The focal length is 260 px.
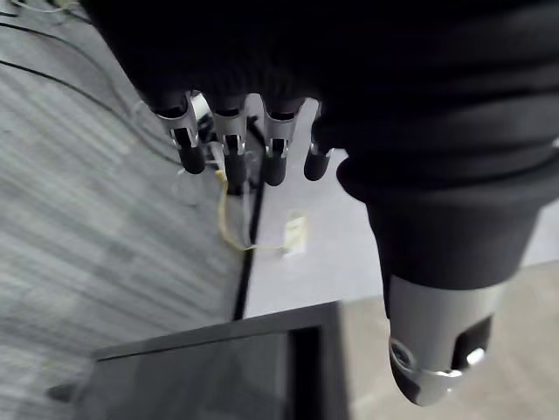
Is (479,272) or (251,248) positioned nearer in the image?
(479,272)

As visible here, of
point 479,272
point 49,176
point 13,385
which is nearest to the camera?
point 479,272

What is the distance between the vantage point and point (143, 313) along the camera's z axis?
62.9 centimetres

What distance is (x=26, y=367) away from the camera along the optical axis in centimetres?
45.1

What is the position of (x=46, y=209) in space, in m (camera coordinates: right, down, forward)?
(-0.498, -0.018, 0.548)

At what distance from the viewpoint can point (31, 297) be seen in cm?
48.8

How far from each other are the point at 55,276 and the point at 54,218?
12.4 cm

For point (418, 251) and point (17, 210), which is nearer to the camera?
point (418, 251)

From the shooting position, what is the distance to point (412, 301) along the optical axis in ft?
0.243

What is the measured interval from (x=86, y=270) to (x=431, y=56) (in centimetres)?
70.8

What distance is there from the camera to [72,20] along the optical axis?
28.66 inches

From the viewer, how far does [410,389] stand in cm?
10.2

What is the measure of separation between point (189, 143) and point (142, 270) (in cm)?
62.9

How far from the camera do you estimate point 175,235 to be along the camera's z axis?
30.13 inches

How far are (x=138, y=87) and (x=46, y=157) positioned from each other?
0.699m

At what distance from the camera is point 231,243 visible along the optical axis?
2.998 ft

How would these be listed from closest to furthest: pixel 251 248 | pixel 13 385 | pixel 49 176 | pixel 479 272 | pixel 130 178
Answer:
pixel 479 272 < pixel 13 385 < pixel 49 176 < pixel 130 178 < pixel 251 248

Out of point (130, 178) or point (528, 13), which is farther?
point (130, 178)

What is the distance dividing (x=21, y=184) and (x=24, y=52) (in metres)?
0.343

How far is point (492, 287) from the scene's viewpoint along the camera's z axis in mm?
64

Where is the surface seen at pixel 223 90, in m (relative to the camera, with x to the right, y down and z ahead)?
(-0.018, -0.036, 0.074)

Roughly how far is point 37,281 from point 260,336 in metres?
0.546

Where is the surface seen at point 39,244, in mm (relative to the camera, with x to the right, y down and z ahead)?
(-488, 52, 521)
